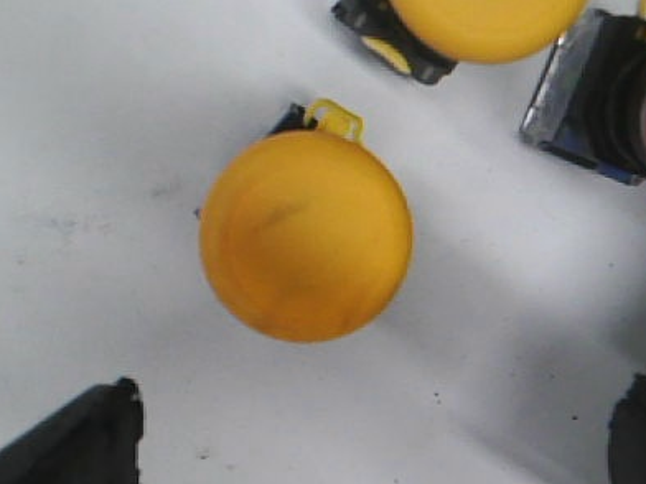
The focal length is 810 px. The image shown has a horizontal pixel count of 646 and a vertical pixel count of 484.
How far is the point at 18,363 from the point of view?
216 mm

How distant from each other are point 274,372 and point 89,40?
9.7 centimetres

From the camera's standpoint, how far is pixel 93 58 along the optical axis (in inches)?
8.07

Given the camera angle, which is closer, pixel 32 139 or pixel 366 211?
pixel 366 211

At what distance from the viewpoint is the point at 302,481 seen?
0.751 feet

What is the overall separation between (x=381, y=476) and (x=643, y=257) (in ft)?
0.320

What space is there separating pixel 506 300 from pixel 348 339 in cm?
4.6

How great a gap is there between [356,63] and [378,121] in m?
0.016

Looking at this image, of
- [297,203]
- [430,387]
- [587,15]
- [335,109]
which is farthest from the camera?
[430,387]

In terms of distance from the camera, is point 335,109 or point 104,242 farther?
point 104,242

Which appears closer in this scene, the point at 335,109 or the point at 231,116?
the point at 335,109

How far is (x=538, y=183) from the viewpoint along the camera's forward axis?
0.219 meters

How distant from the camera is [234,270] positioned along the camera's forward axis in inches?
5.68

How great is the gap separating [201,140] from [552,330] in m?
0.110

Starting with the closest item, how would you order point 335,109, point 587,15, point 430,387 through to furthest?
1. point 335,109
2. point 587,15
3. point 430,387

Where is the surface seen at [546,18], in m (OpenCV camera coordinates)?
(0.039, -0.039, 0.138)

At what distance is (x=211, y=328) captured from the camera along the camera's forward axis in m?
0.219

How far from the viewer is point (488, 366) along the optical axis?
0.744 feet

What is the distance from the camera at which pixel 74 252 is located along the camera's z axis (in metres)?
0.213

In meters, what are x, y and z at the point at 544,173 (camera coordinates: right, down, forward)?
(0.061, -0.019, 0.219)

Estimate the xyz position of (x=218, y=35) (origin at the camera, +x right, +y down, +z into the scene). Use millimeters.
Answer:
(-26, -52, 206)

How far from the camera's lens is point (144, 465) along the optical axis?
224 millimetres
